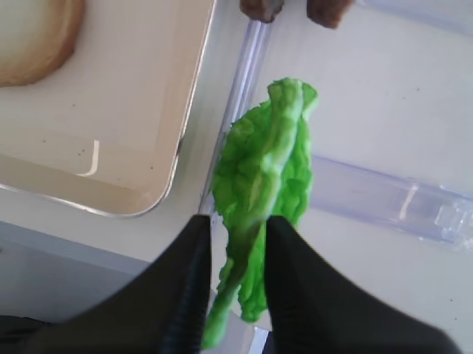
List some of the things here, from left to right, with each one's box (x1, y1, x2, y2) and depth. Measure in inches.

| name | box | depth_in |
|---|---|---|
| beige tray | [0, 0, 214, 215] | 9.0 |
| bread bun | [0, 0, 84, 87] | 8.1 |

